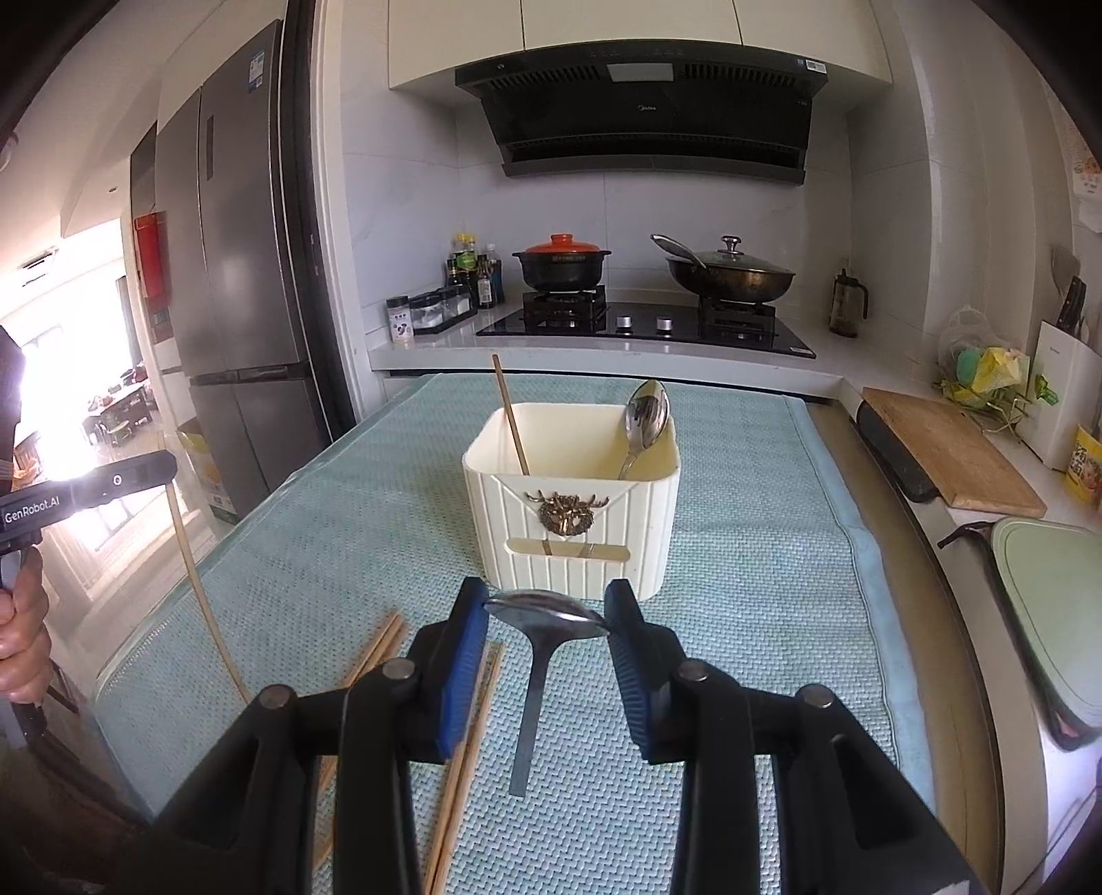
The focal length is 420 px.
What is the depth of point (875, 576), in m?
0.323
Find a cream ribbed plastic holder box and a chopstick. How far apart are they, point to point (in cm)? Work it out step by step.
Cream ribbed plastic holder box: at (576, 445), depth ≈ 40.4 cm
Chopstick: at (461, 769), depth ≈ 22.4 cm
Offset in the image plane ≈ 23.6 cm
Depth offset = 40.4 - 22.4 = 18.0 cm
Straight-line distance = √(offset in the image plane² + depth offset²) = √(23.6² + 18.0²) = 29.7 cm
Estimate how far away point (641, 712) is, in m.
0.071
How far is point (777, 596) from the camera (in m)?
0.334
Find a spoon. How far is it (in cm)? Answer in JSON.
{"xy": [552, 619], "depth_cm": 10.3}
